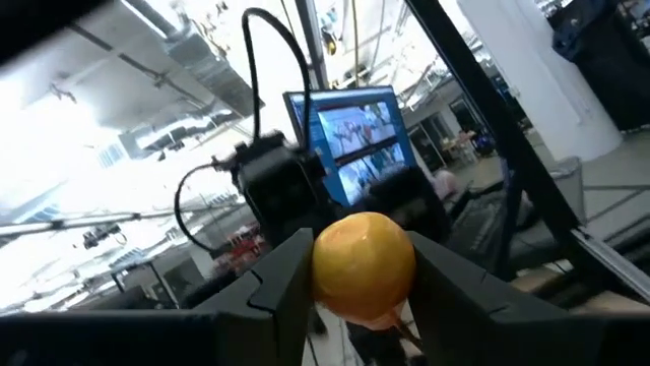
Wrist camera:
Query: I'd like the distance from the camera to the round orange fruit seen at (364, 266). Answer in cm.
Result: about 8.5 cm
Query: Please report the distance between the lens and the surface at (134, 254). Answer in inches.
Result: about 180.4 in
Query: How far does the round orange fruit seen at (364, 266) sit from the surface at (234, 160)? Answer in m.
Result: about 0.233 m
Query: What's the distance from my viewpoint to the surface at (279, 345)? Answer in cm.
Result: about 6.3 cm
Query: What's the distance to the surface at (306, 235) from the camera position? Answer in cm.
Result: about 10.0 cm
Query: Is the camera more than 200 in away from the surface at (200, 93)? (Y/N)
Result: N
